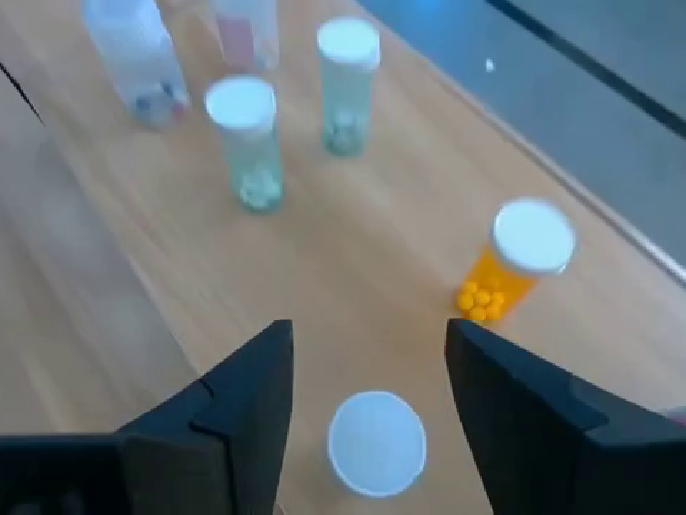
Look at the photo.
Give me the range from the camera to the orange bottle at (512, 265). No need to be exact. Don't use digits.
One hundred forty-nine millimetres
Give me the range from the camera to the white-capped bottle at (378, 439). No need to be exact. Don't use digits.
One hundred twenty-two millimetres
Is the target, the orange bottle at (512, 265), left or right of where the fingers are?
Right
What two moves in the plane perpendicular to the gripper's axis would put the TCP in line with the white-capped bottle at (378, 439)? No need to be exact. Don't use digits.
Right by one millimetre, then down by thirty-two millimetres
